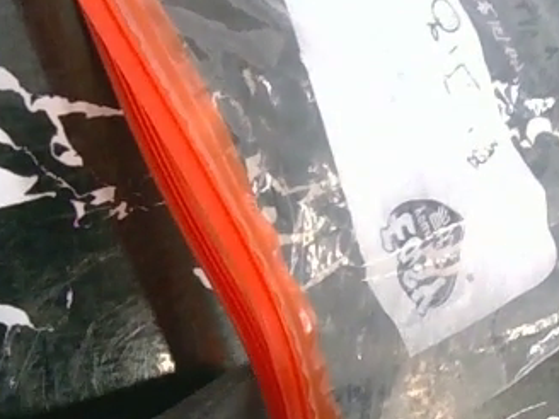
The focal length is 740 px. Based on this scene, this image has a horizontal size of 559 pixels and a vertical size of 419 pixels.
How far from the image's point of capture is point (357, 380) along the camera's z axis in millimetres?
170

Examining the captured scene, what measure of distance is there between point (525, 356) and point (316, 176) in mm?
74

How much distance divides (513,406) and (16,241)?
12.1 centimetres

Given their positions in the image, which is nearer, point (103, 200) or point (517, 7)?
point (103, 200)

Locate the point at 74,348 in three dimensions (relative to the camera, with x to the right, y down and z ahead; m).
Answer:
(-0.039, 0.027, 0.152)

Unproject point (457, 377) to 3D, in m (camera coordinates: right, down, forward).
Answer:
(0.044, 0.042, 0.179)

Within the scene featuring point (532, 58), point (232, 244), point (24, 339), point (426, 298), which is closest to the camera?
point (232, 244)

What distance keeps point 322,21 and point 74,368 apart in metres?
0.097

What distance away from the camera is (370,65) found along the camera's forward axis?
7.33 inches

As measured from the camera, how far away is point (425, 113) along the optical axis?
0.189m

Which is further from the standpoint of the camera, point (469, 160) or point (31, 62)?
point (469, 160)

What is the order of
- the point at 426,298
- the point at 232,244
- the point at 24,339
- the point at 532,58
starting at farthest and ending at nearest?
the point at 532,58
the point at 426,298
the point at 24,339
the point at 232,244

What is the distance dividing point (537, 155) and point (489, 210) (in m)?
0.024

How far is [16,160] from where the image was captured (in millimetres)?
156

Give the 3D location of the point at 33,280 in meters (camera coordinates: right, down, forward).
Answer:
(-0.045, 0.014, 0.152)

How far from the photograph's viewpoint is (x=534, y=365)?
187 mm

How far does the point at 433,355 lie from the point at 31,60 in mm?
108

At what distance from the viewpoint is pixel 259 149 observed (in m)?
0.173

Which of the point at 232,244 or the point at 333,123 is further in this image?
the point at 333,123

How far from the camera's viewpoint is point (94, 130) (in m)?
0.162

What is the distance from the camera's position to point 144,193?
0.532ft

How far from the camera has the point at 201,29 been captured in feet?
0.568
